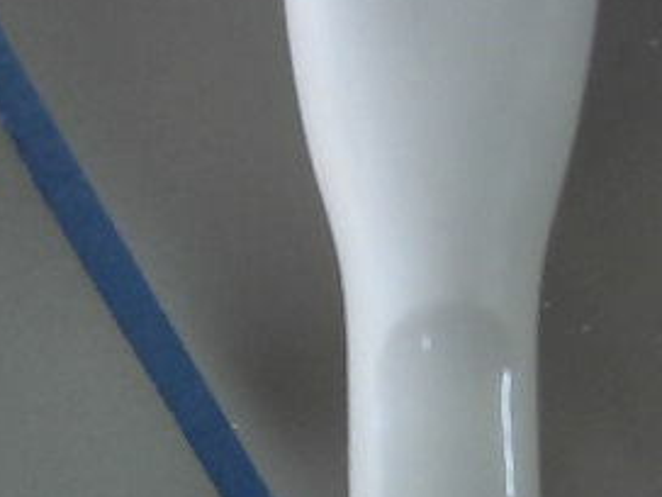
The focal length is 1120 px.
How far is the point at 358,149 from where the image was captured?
5.84 inches

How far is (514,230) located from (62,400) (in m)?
0.13

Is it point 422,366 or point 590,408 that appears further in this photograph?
point 590,408

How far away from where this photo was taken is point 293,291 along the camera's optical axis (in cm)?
24.0

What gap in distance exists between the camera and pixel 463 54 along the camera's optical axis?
0.473 ft

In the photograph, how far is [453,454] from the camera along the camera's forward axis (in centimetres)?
13.9

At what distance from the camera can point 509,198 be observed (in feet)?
0.48

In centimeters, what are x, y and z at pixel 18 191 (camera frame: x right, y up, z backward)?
(-6.5, 1.2, -23.7)

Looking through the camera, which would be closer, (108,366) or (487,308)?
(487,308)

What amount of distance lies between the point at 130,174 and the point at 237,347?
1.67 inches

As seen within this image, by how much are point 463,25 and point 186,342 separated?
0.386ft

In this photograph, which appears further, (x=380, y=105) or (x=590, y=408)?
(x=590, y=408)

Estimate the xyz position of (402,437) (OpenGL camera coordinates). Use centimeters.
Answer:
(0.9, -2.4, -14.1)

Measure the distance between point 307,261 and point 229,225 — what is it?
0.059 ft

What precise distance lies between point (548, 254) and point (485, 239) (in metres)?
0.10

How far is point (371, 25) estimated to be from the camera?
0.480ft

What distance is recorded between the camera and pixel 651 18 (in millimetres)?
239

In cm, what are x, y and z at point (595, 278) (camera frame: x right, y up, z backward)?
(5.7, -0.7, -24.2)

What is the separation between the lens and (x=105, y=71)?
23.6cm

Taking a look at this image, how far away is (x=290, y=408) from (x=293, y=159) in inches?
2.08

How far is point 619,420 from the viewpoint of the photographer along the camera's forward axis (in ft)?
0.80
